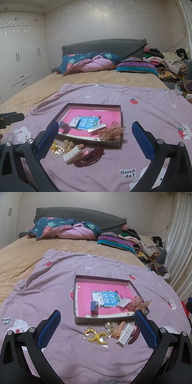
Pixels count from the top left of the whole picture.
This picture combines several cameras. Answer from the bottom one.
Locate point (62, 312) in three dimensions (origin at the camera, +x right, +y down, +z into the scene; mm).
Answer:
(-116, 84, 289)

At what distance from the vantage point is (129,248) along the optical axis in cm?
122.3

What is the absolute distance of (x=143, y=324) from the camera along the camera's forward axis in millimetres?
85

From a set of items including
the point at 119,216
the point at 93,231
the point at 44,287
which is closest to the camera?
the point at 44,287

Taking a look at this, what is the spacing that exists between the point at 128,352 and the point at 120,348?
3.2 cm

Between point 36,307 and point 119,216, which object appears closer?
point 36,307

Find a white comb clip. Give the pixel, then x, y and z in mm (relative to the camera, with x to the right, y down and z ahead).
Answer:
(126, 333), at (93, 143, 248)

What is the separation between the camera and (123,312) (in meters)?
0.348

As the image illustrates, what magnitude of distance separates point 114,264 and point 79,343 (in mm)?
605

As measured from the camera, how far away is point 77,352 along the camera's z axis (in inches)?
7.90

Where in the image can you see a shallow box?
(76, 295)

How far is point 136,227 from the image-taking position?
181.4cm

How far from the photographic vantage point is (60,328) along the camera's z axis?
0.242 meters

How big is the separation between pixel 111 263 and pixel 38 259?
1.854ft

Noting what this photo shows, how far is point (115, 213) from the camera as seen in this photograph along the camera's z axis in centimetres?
159.9

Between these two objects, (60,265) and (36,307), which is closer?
(36,307)

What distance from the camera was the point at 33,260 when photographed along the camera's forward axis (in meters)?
0.525

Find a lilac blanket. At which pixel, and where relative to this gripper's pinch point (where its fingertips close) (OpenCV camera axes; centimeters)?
[52,288], offset (-18.6, -3.0, 22.8)

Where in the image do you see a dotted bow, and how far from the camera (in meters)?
[139, 304], 0.363 meters

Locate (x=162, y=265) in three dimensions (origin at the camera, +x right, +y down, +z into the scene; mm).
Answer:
(1386, -471, 1491)

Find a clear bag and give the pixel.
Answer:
(97, 336)

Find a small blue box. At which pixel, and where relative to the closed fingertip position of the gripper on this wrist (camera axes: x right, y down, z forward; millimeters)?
(94,305), offset (-7, 26, 159)

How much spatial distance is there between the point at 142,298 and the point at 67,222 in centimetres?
132.0
